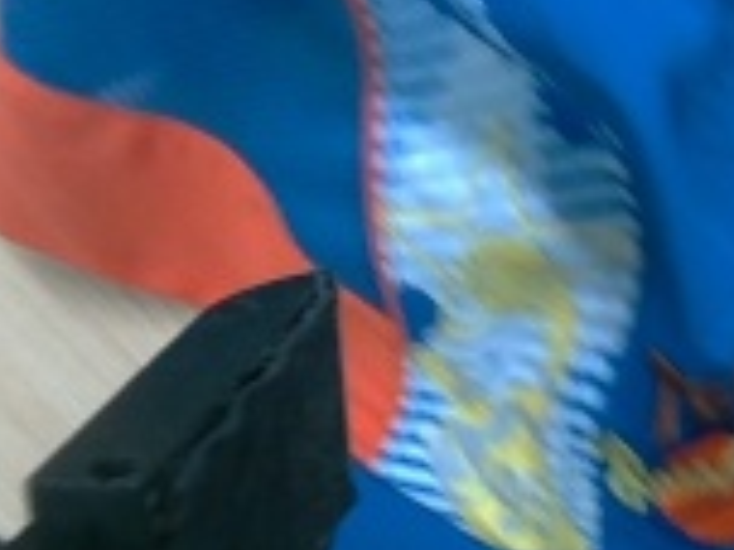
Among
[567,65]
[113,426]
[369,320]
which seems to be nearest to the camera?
[113,426]

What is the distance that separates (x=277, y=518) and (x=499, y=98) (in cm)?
7.0

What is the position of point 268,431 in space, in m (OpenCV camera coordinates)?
(-0.007, 0.012, 0.083)

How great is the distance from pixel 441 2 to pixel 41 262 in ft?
0.389

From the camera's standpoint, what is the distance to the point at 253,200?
0.182 m

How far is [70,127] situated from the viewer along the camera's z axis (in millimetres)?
186

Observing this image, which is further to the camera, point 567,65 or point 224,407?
point 567,65

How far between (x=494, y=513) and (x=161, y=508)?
0.106 m

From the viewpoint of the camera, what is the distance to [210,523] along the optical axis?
74mm

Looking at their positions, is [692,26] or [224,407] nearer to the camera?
[224,407]

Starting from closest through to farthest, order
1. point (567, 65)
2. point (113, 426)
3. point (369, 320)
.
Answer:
point (113, 426), point (567, 65), point (369, 320)

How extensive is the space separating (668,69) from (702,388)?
4.1 centimetres

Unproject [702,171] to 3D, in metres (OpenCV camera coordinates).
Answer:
(0.043, -0.013, 0.129)

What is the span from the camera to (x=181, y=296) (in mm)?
201

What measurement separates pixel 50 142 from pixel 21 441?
0.197ft

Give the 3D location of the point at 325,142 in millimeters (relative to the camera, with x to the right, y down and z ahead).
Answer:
(-5, -20, 164)

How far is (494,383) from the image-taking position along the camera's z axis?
0.158 metres

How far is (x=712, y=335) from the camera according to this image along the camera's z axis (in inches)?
4.93

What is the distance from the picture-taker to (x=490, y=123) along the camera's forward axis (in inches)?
5.47

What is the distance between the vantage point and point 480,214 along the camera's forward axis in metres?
0.145

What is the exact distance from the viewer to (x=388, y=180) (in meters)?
0.155
